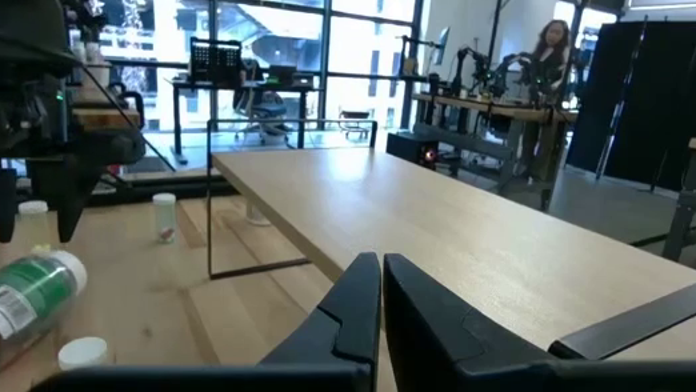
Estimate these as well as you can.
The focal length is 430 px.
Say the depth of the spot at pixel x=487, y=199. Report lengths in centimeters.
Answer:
Its depth is about 35.9 centimeters.
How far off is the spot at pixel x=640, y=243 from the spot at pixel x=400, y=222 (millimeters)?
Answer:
I get 3322 millimeters.
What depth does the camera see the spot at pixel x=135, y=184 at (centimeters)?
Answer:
72.9 centimeters or so.
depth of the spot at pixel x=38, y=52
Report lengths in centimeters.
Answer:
32.8 centimeters.
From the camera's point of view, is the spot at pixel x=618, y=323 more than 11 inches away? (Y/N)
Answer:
N
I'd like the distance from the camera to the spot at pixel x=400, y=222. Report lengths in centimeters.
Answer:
That's 28.8 centimeters.
